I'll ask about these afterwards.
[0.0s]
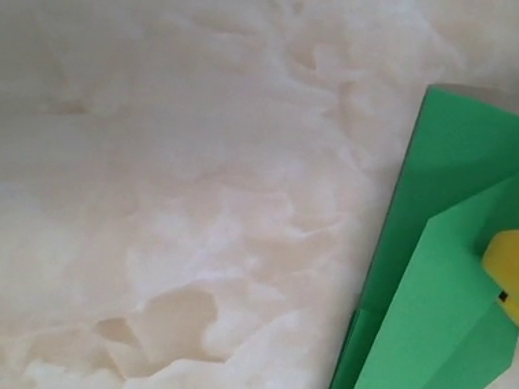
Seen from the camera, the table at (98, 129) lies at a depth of seventeen centimetres.
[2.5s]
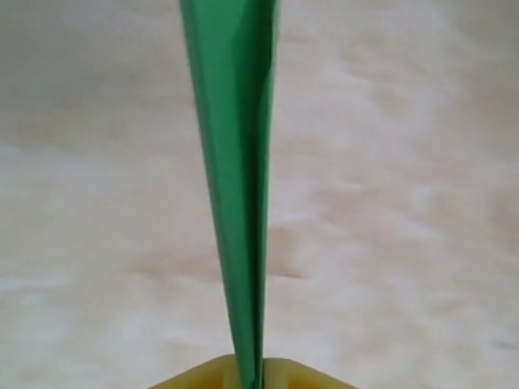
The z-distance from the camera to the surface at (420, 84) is twenty-nine centimetres.
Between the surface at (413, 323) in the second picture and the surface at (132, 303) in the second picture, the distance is fifteen centimetres.
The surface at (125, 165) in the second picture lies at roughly twenty-three centimetres from the camera.
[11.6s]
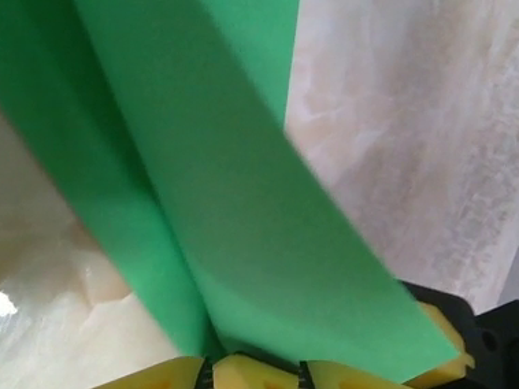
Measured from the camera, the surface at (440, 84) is twenty-three centimetres away.
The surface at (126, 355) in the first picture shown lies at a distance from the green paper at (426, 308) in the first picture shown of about eleven centimetres.
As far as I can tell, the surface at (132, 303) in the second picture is twenty-three centimetres from the camera.
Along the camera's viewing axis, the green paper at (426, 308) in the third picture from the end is twenty centimetres out.
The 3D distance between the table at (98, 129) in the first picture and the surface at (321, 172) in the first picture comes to eight centimetres.
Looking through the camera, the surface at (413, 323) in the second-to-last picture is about twenty-nine centimetres away.
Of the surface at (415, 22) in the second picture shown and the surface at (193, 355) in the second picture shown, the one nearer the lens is the surface at (193, 355) in the second picture shown.
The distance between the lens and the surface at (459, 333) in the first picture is twenty-one centimetres.
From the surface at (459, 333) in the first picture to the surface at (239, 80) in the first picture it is thirteen centimetres.
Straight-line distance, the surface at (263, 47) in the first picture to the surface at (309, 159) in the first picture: four centimetres.
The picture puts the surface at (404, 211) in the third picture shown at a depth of twenty-five centimetres.
